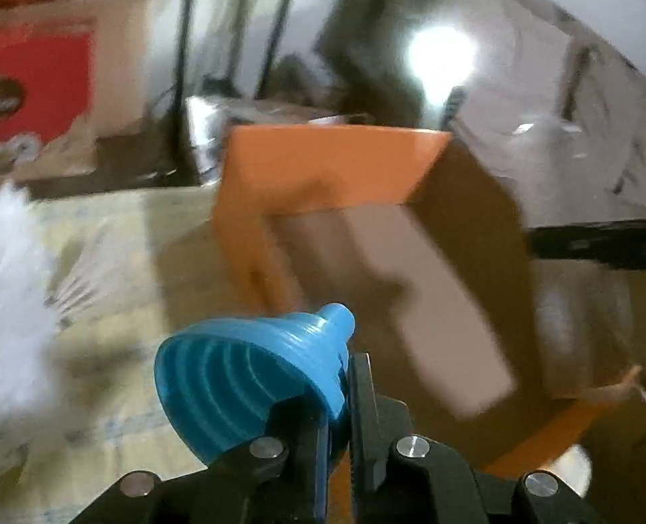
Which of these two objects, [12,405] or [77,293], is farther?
[77,293]

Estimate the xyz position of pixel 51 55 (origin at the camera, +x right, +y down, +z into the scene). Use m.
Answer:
(-0.361, -0.270, 0.408)

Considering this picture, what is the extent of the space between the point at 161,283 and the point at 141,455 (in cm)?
13.1

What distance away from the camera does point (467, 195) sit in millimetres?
399

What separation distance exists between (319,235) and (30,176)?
0.496 meters

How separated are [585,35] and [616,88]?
230 millimetres

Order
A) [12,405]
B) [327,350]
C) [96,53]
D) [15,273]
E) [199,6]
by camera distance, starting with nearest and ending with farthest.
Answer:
[327,350], [12,405], [15,273], [96,53], [199,6]

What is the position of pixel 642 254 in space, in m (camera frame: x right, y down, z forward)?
(0.136, -0.003, 0.138)

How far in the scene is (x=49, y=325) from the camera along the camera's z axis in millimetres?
211

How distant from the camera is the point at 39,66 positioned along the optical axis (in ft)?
1.339

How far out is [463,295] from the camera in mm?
381

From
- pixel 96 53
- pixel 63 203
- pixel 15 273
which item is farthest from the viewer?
pixel 96 53

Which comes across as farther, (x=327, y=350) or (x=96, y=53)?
(x=96, y=53)

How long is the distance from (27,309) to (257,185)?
0.679 feet

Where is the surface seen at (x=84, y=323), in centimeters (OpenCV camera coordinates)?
(-16.7, 4.3, 25.3)

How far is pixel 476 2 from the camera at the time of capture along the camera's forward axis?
798 mm

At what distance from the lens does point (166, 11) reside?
0.792m

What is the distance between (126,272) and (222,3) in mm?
877

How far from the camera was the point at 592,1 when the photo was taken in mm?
1062

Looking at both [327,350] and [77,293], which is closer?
[327,350]

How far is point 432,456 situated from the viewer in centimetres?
7.6

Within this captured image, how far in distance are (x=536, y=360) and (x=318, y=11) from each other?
101.7cm

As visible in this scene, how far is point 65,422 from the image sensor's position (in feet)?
0.590
